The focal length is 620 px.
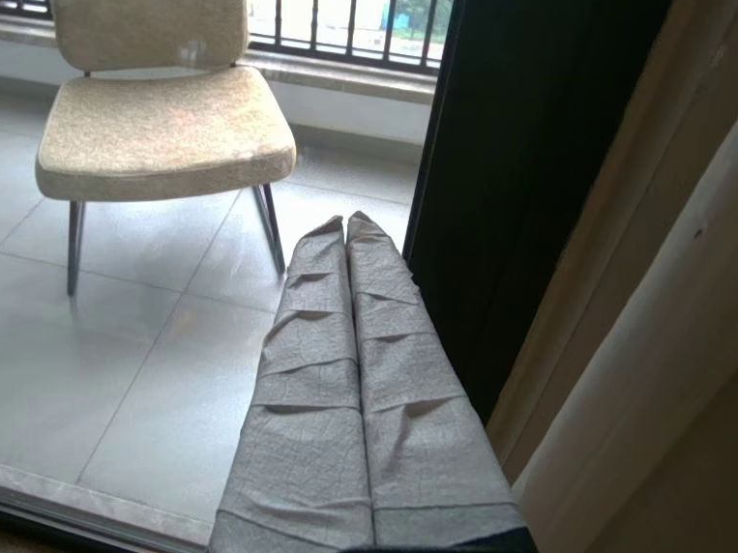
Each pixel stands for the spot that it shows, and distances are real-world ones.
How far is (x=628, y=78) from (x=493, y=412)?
34.2 centimetres

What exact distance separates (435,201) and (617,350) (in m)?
0.261

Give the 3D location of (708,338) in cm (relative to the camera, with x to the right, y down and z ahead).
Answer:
(12.3, 2.3, 24.6)

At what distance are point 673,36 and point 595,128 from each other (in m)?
0.073

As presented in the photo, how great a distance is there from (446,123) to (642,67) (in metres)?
0.132

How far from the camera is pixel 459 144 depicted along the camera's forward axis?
48.7cm

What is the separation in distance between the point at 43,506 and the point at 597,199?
1.192 metres

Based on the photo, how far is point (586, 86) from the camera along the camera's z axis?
430 mm

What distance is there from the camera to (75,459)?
1.209 metres

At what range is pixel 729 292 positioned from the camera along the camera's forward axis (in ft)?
0.757

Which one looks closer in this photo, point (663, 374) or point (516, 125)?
point (663, 374)

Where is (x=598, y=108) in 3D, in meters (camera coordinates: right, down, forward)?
(0.150, -0.111, 0.436)

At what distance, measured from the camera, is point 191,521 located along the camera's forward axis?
116.6cm

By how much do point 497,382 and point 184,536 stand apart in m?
0.811

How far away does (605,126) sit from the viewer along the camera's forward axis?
441mm

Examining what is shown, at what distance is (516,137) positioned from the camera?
46.8 centimetres

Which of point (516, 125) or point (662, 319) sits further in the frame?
point (516, 125)

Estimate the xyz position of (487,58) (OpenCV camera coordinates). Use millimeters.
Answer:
(79, -149, 441)

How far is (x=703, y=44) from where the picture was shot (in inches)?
13.48

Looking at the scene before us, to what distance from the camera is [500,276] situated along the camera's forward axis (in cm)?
54.2
